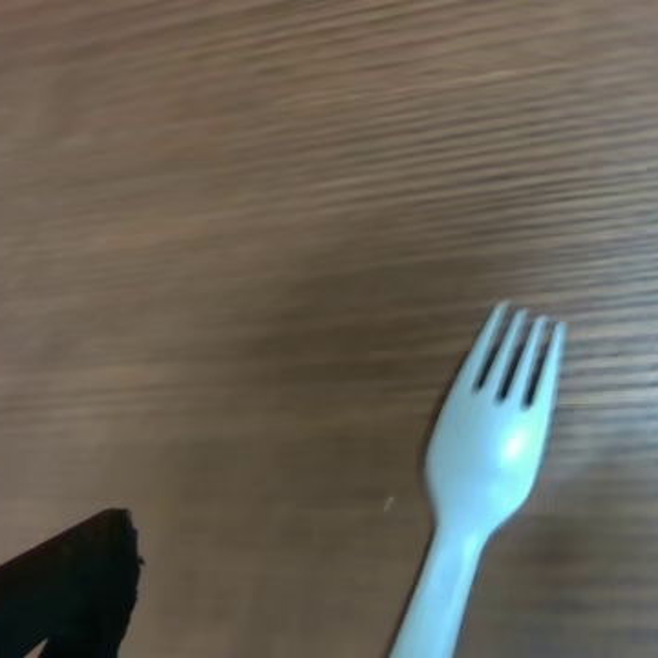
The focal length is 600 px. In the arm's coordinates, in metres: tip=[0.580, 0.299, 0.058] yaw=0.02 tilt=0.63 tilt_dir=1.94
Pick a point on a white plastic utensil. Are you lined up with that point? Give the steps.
White plastic utensil: at (483, 459)
Where the gripper would land, going straight down: (465, 492)
Gap right in the picture ~ 0.005 m
Gap up in the picture ~ 0.009 m
Picture right, in the arm's axes = (cos(yaw), sin(yaw)) = (cos(0.02), sin(0.02)) = (1.000, 0.020)
Picture up, in the arm's axes = (-sin(yaw), cos(yaw)) = (-0.020, 1.000)
Move = gap right * picture right + gap up * picture up = 0.005 * (1.000, 0.020) + 0.009 * (-0.020, 1.000) = (0.005, 0.009) m
New position = tip + move = (0.580, 0.299) + (0.005, 0.009) = (0.585, 0.308) m
Distance to move = sqrt(0.005**2 + 0.009**2) = 0.010 m
Lined up (within 0.02 m)? 0.010 < 0.02, so yes
